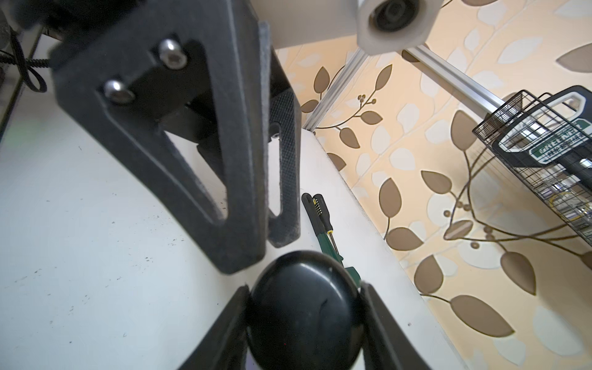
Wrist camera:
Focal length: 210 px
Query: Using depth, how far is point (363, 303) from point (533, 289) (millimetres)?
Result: ~601mm
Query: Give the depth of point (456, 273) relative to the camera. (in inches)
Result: ~20.6in
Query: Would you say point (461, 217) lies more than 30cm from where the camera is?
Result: yes
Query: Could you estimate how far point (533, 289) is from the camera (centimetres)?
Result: ~43.4cm
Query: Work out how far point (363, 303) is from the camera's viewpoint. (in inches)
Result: ~3.5in
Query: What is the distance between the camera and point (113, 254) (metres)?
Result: ~0.223m
